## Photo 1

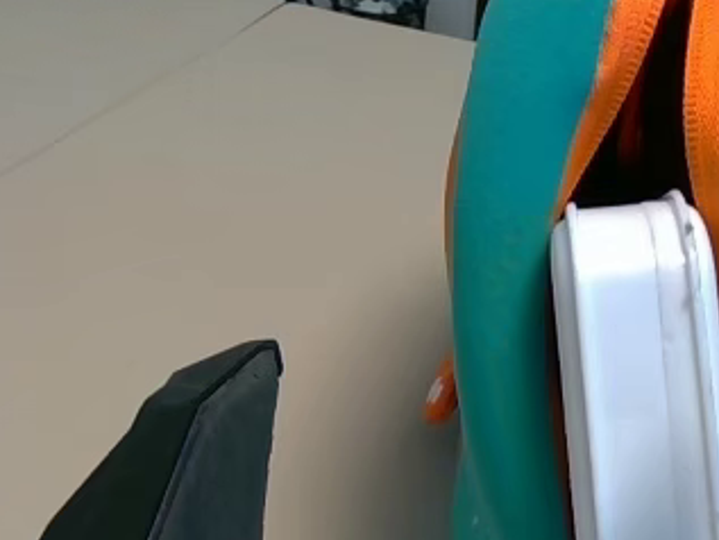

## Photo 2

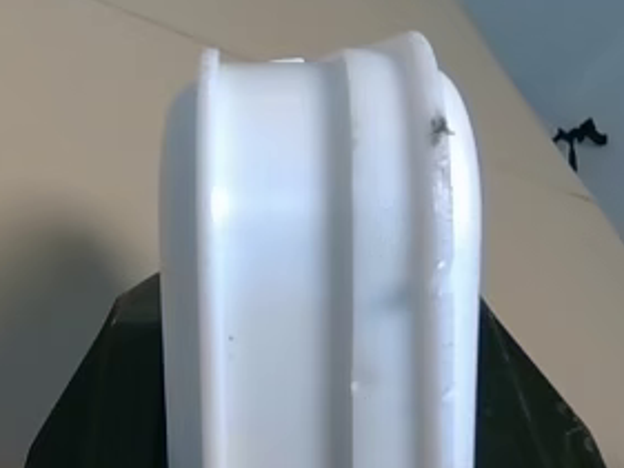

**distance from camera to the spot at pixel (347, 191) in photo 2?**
I'd say 3.0 in.

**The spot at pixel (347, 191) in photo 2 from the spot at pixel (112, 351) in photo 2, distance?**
They're about 1.4 in apart.

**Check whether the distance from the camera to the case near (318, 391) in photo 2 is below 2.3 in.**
No.

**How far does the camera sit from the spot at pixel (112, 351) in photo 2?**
The depth is 3.7 in.

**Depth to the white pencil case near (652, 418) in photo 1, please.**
Estimated at 5.9 in.

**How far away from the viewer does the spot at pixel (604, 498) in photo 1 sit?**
6.0 in.

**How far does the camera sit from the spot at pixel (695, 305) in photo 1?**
Maybe 5.8 in.

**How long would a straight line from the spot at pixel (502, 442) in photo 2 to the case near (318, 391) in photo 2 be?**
Best guess: 0.8 in.

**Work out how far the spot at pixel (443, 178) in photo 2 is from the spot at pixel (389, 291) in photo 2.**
About 0.4 in apart.

